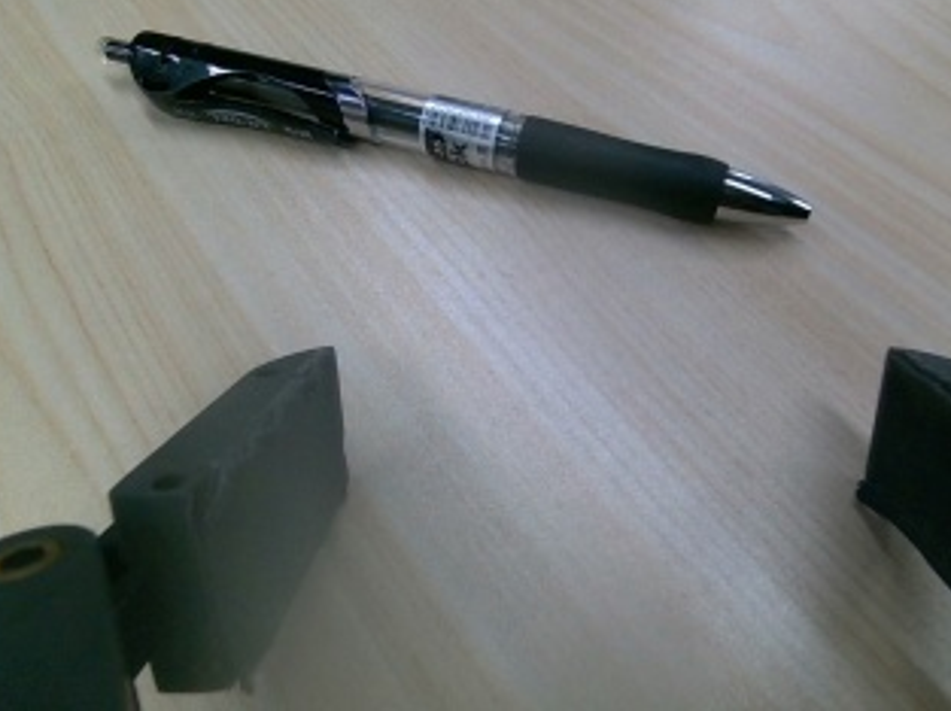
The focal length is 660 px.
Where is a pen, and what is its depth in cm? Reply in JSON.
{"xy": [211, 83], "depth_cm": 13.5}
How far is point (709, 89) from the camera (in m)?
0.148
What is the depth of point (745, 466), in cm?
10.6
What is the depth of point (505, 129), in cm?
12.8
